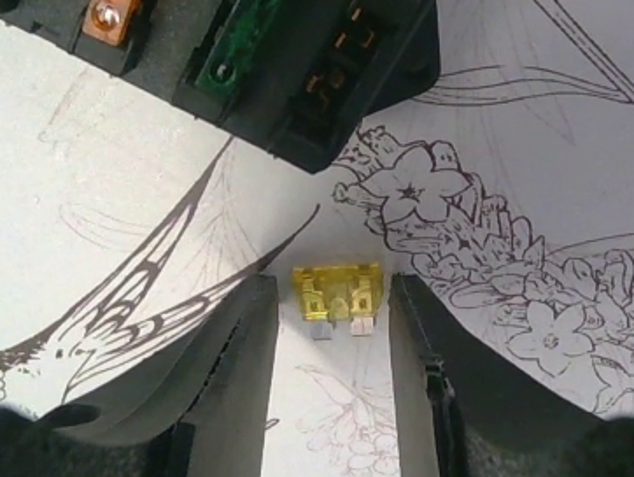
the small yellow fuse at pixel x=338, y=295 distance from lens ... 148 millimetres
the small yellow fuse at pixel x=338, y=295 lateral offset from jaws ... right: 5 millimetres
